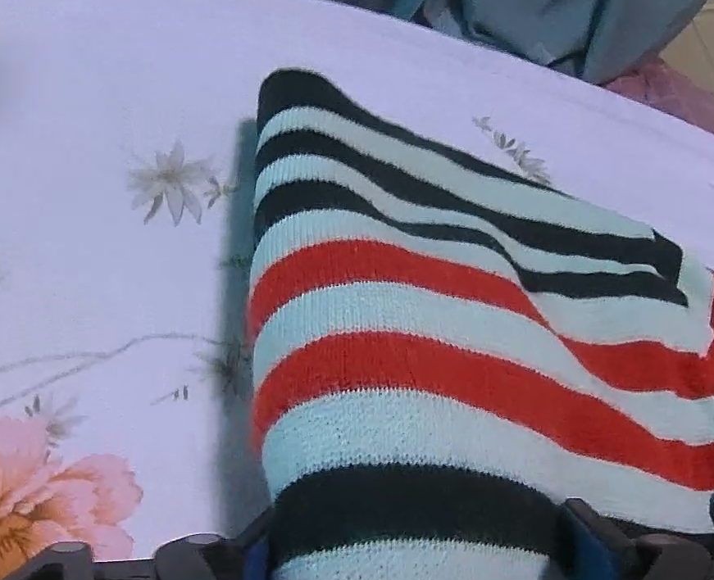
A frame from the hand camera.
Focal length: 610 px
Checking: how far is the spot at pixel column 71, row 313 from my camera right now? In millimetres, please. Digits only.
189
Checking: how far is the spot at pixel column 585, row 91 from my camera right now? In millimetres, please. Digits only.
441
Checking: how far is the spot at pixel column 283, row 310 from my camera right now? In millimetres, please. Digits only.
154
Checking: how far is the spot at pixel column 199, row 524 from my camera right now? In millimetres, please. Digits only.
156
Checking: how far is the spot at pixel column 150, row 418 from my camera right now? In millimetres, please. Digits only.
173
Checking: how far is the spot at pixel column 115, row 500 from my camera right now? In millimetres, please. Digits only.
153
